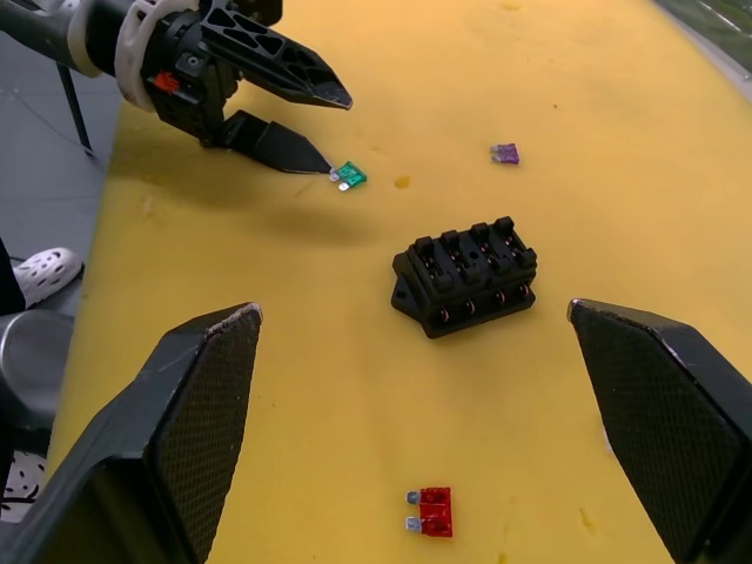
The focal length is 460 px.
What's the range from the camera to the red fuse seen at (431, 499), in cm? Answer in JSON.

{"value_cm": 18.3}

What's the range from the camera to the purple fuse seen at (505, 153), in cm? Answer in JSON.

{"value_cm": 31.1}

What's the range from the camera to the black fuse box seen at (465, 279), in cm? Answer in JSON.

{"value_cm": 22.2}

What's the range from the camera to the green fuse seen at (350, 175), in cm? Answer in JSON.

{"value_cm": 28.9}

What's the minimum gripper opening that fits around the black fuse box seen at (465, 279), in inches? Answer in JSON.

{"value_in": 1.9}

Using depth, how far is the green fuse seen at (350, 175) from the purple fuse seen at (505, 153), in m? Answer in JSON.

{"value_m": 0.108}

